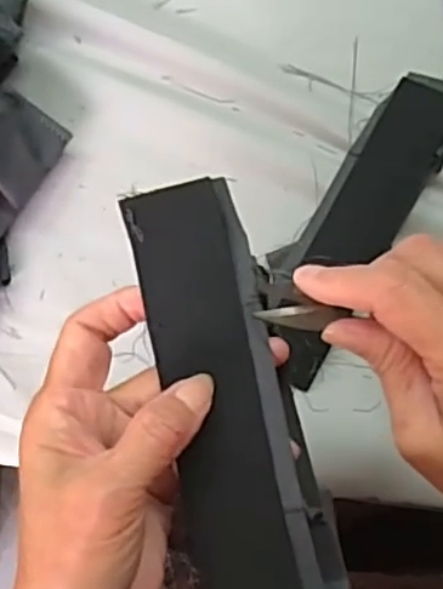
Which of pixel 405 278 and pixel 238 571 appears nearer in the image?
pixel 405 278

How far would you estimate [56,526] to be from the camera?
0.248 m

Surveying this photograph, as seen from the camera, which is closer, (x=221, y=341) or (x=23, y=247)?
(x=221, y=341)

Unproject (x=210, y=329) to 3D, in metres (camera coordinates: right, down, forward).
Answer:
(-0.004, 0.014, 0.282)

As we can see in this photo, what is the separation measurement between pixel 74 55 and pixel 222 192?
0.212 m

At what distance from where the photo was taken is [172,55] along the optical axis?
0.451 m

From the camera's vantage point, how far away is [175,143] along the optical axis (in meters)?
0.443

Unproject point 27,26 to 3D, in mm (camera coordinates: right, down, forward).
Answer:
(-113, -158, 452)

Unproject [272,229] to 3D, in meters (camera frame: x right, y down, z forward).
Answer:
(0.030, -0.037, 0.418)

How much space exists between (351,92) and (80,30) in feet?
0.548

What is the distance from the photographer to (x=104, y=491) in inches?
9.63

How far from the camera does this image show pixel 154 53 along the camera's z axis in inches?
17.82

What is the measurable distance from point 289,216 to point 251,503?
196 mm

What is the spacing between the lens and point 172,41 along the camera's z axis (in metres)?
0.453

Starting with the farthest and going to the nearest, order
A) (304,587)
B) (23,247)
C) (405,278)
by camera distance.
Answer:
(23,247)
(304,587)
(405,278)

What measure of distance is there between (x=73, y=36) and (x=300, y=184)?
0.541 ft

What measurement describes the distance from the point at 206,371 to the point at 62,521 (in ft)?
0.247

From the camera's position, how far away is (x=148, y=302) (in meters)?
0.287

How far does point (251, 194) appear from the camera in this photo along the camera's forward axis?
427 mm

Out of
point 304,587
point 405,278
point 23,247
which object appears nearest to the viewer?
point 405,278

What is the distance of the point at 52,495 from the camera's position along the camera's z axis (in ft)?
0.831

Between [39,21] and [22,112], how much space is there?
0.222ft
